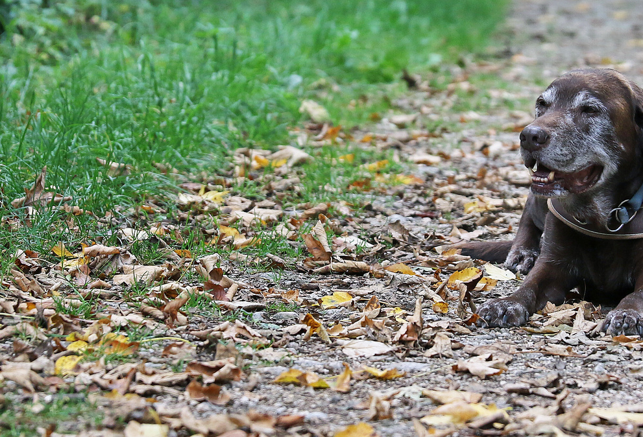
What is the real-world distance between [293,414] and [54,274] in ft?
5.15

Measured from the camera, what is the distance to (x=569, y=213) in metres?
4.20

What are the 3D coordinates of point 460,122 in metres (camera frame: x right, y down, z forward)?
(1.05, -0.73, 7.51)

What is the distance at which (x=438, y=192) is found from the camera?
19.4 feet

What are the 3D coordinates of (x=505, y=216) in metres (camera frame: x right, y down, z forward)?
(1.05, -0.01, 5.62)

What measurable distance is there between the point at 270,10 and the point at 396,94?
6.79ft

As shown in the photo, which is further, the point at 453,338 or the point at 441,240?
the point at 441,240

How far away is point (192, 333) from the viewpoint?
3796 millimetres

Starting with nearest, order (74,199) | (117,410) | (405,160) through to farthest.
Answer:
1. (117,410)
2. (74,199)
3. (405,160)

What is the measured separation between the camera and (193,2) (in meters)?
9.33

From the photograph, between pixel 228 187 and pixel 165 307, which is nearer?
pixel 165 307

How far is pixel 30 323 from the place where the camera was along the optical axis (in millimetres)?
3794

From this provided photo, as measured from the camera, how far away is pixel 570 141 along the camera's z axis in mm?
4013

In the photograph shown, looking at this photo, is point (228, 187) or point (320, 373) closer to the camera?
point (320, 373)

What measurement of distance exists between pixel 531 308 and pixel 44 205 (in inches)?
90.8

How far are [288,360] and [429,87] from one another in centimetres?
508

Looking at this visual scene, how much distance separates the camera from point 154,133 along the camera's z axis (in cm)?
571

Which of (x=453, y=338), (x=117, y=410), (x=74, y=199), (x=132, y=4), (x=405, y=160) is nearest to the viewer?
(x=117, y=410)

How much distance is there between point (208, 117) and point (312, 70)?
5.68ft

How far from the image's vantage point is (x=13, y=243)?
445cm

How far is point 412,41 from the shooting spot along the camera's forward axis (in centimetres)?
927

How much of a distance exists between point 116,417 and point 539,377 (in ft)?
4.73

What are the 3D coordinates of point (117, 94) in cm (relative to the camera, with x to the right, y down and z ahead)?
(-124, -76, 616)
